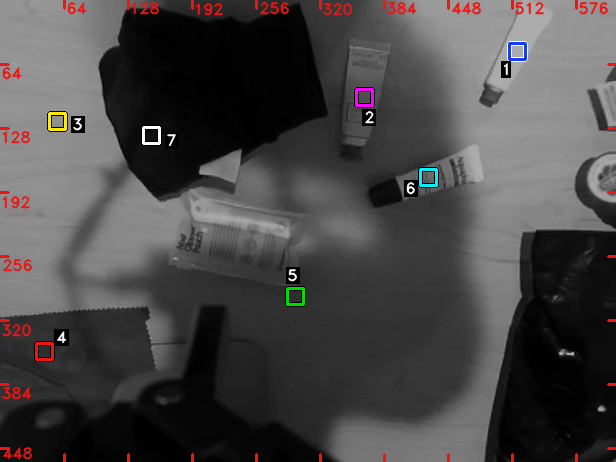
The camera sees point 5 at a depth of 52 cm.
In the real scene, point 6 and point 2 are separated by 7 cm, point to point.
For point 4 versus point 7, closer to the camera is point 7.
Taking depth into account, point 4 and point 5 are 20 cm apart.
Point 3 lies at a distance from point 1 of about 32 cm.
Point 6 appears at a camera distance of 48 cm.
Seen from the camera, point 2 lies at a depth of 46 cm.
